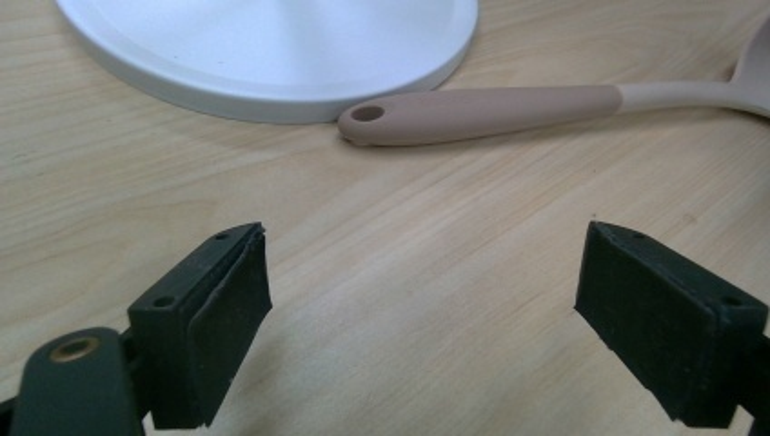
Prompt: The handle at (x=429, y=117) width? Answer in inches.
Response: Measured across, the handle at (x=429, y=117) comes to 0.8 in.

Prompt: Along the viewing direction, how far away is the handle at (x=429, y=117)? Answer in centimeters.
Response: Seen from the camera, the handle at (x=429, y=117) lies at a depth of 16.0 cm.

